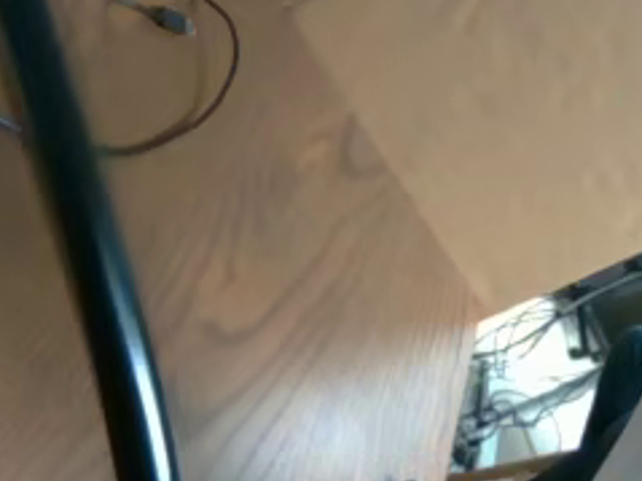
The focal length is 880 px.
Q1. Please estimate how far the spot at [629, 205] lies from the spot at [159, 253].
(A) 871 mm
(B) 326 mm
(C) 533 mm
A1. C

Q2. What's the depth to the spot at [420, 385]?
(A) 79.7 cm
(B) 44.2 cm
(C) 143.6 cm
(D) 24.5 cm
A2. A

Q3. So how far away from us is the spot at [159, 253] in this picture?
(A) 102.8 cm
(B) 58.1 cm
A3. B

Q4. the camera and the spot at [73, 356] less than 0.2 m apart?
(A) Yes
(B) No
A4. B

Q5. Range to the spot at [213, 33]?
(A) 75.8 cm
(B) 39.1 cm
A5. A

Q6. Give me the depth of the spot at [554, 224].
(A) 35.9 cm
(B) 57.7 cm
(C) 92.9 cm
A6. C

